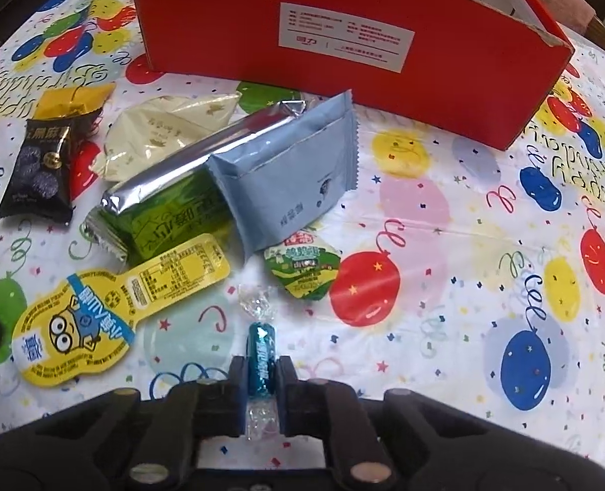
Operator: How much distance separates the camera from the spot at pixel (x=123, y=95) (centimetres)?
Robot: 24.1 centimetres
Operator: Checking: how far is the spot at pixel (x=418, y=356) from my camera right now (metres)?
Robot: 0.177 metres
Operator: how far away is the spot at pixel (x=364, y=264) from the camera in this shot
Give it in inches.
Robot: 7.8 inches
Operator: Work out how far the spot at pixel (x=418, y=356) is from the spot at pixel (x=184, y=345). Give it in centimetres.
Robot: 11.5 centimetres
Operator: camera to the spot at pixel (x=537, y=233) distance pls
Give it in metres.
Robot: 0.223 metres
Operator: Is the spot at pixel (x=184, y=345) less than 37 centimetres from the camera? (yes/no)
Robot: yes
